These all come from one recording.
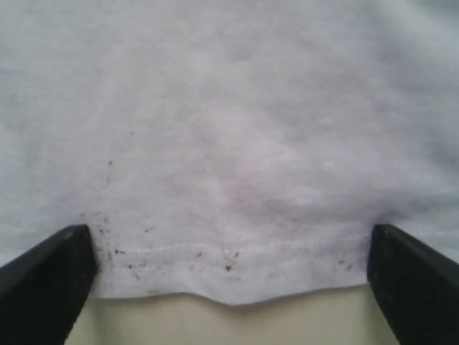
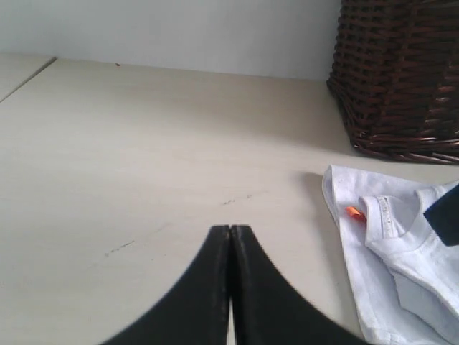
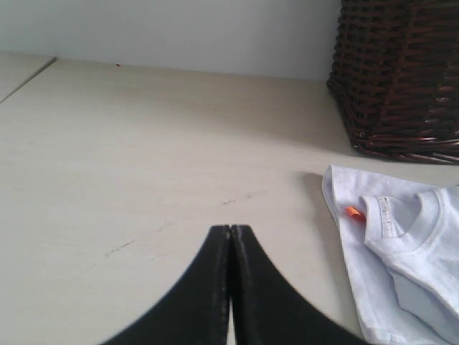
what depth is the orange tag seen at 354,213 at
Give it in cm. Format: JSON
{"result_cm": 36}
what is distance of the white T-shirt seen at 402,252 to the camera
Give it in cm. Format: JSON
{"result_cm": 34}
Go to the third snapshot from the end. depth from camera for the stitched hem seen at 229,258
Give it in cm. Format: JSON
{"result_cm": 12}
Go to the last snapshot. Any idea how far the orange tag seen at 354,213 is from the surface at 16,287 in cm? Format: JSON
{"result_cm": 31}
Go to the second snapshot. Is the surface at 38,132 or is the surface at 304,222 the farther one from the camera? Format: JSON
{"result": "surface at 38,132"}
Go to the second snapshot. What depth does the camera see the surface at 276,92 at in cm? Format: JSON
{"result_cm": 62}
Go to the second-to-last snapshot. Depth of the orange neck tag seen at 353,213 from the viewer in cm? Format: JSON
{"result_cm": 36}
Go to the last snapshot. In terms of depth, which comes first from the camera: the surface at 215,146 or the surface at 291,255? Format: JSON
{"result": "surface at 291,255"}
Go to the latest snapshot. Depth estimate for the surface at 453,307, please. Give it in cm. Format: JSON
{"result_cm": 27}
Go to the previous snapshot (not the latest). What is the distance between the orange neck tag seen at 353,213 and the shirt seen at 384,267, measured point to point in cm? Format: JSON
{"result_cm": 6}
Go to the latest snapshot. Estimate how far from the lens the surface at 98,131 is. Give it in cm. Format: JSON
{"result_cm": 49}
